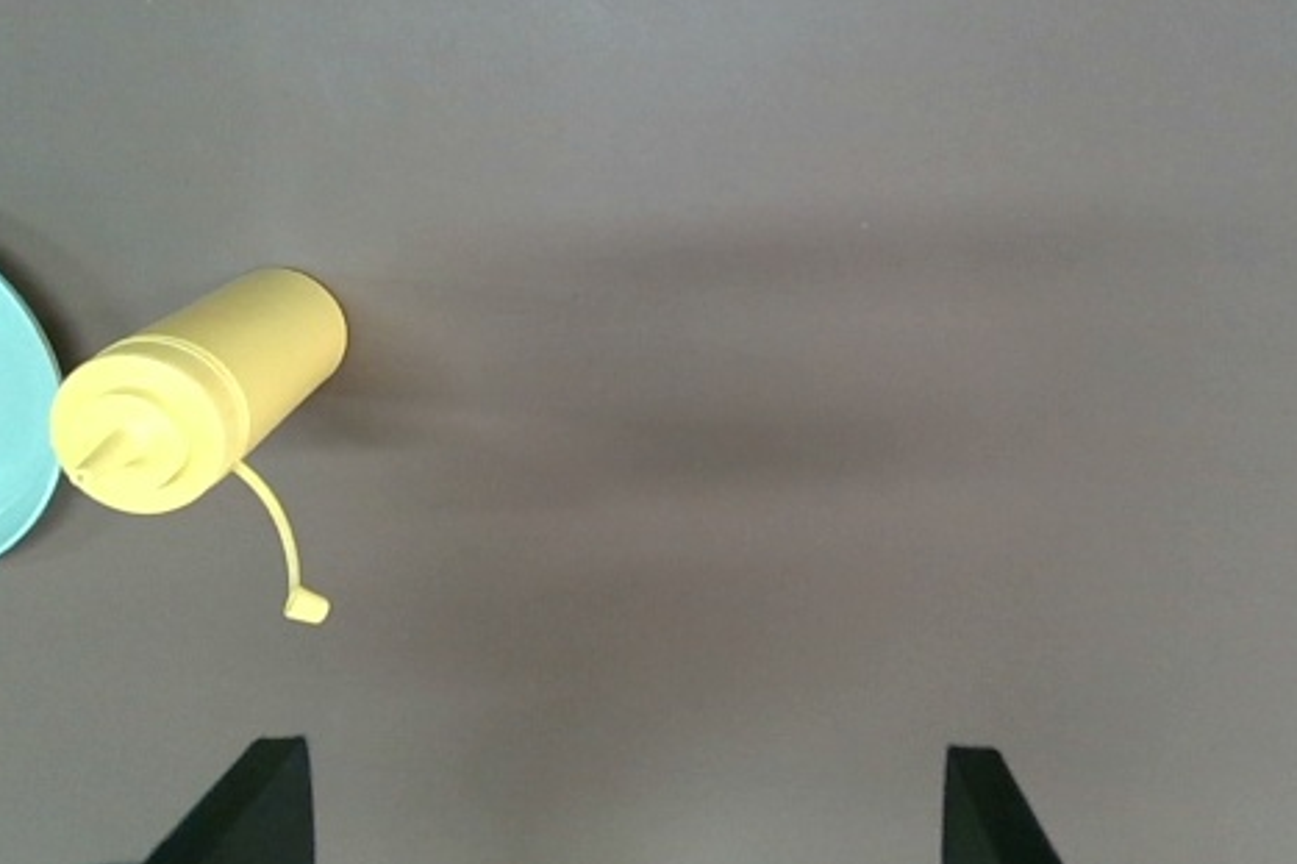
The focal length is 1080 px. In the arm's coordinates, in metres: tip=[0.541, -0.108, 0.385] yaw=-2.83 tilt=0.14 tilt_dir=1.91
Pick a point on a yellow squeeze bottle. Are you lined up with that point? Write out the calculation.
Yellow squeeze bottle: pixel (162, 415)
Spot straight below the gripper: (675, 299)
Offset right in the picture ≈ -0.176 m
Offset up in the picture ≈ -0.006 m
Picture right, in the arm's axes = (cos(yaw), sin(yaw)) = (cos(-2.83), sin(-2.83)) = (-0.952, -0.307)
Picture up, in the arm's axes = (-sin(yaw), cos(yaw)) = (0.307, -0.952)
Move = offset right × picture right + offset up × picture up = -0.176 × (-0.952, -0.307) + (-0.006) × (0.307, -0.952) = (0.166, 0.060) m
Target = tip + move = (0.541, -0.108) + (0.166, 0.060) = (0.707, -0.048) m
Length of the move = √(0.166² + 0.060²) = 0.177 m
Lined up (within 0.02 m)? 0.177 ≥ 0.02, so no
